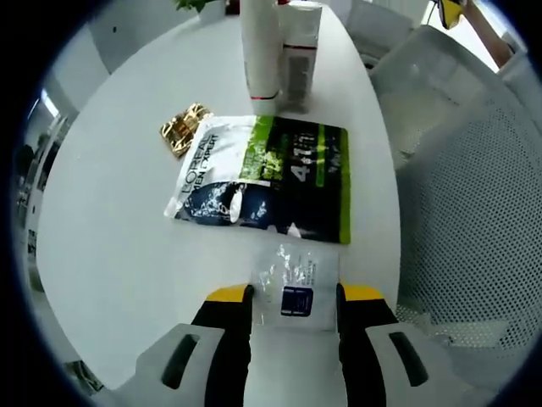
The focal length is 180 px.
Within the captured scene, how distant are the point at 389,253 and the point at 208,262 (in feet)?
0.48

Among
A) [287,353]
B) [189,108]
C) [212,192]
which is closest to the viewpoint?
[287,353]

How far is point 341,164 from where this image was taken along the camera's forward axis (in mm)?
155

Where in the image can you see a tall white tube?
(261, 52)

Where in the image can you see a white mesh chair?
(474, 195)

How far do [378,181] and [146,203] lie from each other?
22.8 cm

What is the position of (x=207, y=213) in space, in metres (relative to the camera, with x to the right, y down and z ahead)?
(-0.065, 0.003, 0.136)

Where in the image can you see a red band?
(304, 47)

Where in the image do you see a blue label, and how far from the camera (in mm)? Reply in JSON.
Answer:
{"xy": [293, 292], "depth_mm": 120}

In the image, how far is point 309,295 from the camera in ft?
0.39

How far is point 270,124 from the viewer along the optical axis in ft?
0.54

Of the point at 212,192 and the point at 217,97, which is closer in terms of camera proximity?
the point at 212,192

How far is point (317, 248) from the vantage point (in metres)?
0.13

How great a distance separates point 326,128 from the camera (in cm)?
16.7

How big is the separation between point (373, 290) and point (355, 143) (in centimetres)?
13.9

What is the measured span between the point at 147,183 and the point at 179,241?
8.0 centimetres

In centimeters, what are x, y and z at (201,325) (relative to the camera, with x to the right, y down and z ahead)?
(-3.9, 5.2, 6.1)

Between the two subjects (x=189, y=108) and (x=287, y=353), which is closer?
(x=287, y=353)

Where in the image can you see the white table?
(109, 221)

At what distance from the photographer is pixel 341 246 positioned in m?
0.13

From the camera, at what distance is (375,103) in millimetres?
190

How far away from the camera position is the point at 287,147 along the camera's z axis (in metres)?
0.16
